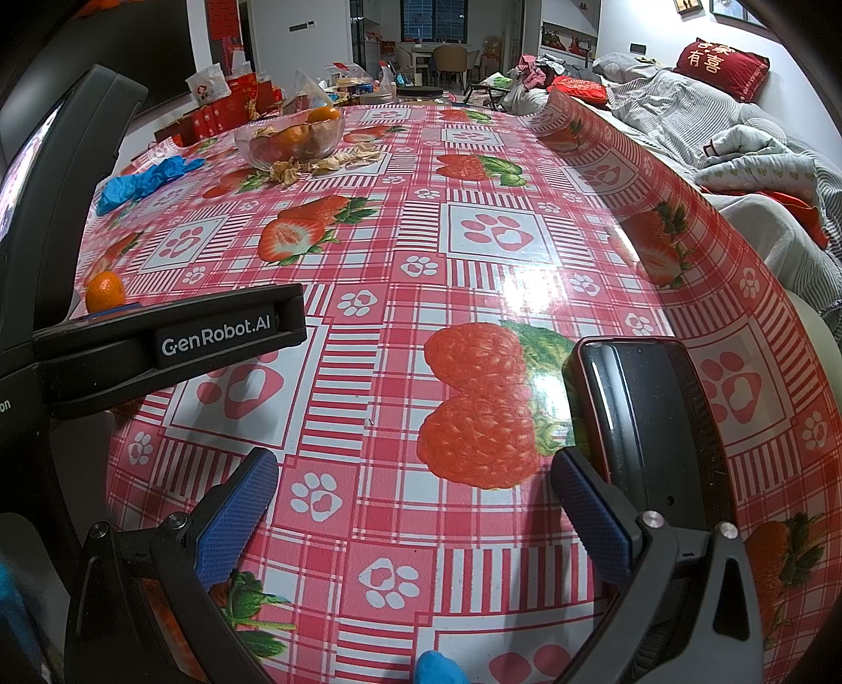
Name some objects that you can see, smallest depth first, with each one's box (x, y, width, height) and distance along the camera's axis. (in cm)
1. clear fruit bowl: [234, 109, 111, 62], 24.2 cm
2. orange tangerine: [307, 106, 34, 18], 26.3 cm
3. red gift box: [191, 109, 19, 31], 125.3 cm

